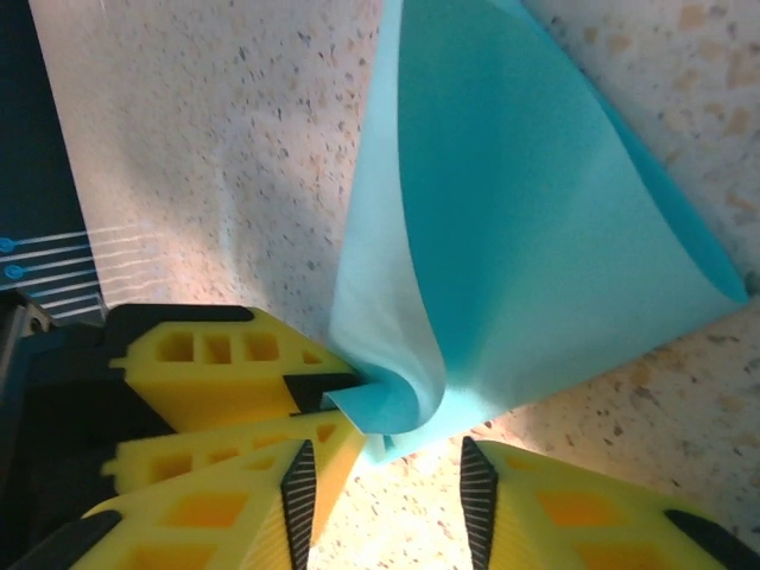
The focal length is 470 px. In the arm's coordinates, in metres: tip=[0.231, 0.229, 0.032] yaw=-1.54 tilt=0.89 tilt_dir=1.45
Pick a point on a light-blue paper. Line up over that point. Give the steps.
Light-blue paper: pixel (524, 249)
Going straight down, the gripper lands at: (464, 418)
Offset right in the image ≈ 0.011 m
Offset up in the image ≈ 0.043 m
Image right, in the arm's axes = (cos(yaw), sin(yaw)) = (cos(-1.54), sin(-1.54)) = (0.031, -1.000)
Image up, in the arm's axes = (-sin(yaw), cos(yaw)) = (1.000, 0.031)
Move = offset right × image right + offset up × image up = 0.011 × (0.031, -1.000) + 0.043 × (1.000, 0.031) = (0.043, -0.010) m
Goal = tip + move = (0.231, 0.229) + (0.043, -0.010) = (0.274, 0.219) m
Distance to move = √(0.043² + (-0.010)²) = 0.044 m
Lined up to begin with (within 0.02 m)? 0.044 ≥ 0.02, so no
